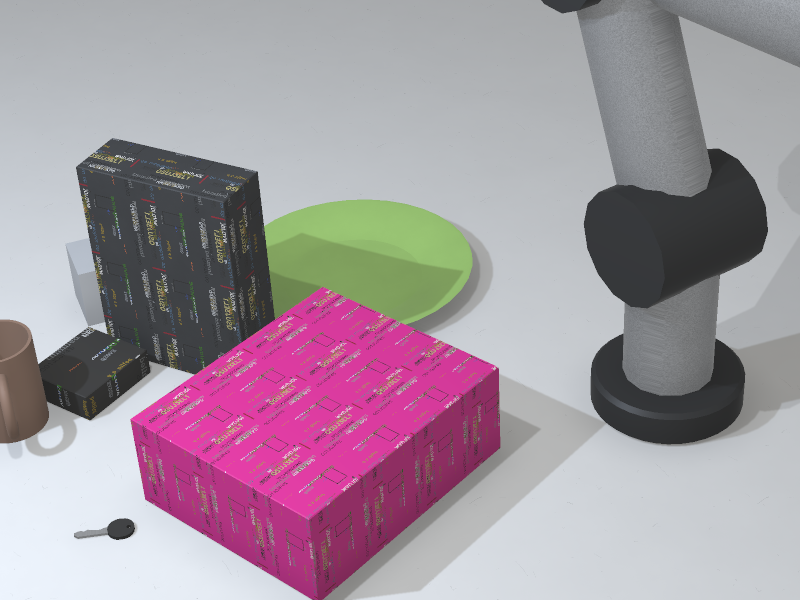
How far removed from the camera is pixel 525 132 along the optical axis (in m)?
1.95

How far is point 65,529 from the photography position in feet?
4.71

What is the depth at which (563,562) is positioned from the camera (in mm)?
1372

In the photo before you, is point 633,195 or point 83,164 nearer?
point 633,195

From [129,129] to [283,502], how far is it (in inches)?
32.21

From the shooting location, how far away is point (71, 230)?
1.83 metres

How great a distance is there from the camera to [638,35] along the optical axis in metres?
1.34

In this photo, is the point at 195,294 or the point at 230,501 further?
the point at 195,294

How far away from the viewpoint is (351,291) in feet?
5.57

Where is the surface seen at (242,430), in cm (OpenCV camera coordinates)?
(-13.1, 10.8, 138.7)

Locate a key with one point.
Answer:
(112, 530)

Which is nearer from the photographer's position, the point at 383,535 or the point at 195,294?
the point at 383,535

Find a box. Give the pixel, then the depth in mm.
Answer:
(176,251), 1521 mm

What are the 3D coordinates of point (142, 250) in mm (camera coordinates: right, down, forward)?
(-237, -46, 1542)

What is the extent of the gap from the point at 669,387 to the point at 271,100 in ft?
2.50

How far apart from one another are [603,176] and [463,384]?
51.8 centimetres

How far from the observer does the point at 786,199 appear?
1804 millimetres

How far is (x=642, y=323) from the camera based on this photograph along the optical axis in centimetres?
145.4

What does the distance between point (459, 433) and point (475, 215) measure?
0.44 metres
